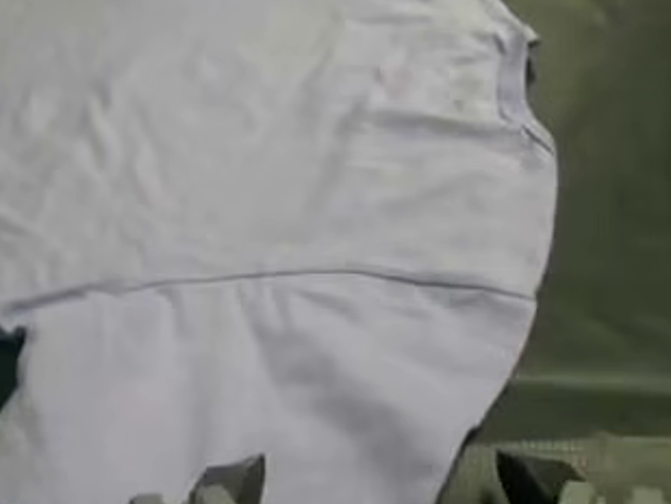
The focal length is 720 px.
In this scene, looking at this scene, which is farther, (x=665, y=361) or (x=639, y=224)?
(x=639, y=224)

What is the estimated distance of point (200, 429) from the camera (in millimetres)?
258

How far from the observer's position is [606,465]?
24.0cm

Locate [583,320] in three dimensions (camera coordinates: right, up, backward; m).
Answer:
(0.103, -0.028, -0.293)

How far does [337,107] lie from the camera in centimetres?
43.4

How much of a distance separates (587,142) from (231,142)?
19.7cm

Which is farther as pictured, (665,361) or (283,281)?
(283,281)

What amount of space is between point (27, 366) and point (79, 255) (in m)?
0.068

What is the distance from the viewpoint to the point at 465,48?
0.480 meters

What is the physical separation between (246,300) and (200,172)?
107 mm

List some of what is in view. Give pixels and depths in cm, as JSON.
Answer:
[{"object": "shirt", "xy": [194, 174], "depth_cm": 38.2}]

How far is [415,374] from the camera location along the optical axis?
0.883ft

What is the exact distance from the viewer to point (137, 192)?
372mm

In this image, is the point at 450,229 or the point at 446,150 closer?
the point at 450,229

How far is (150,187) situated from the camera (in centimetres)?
37.3

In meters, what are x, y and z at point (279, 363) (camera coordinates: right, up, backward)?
(-0.022, -0.044, -0.277)

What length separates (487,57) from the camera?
0.468 meters

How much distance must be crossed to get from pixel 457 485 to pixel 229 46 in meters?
0.357
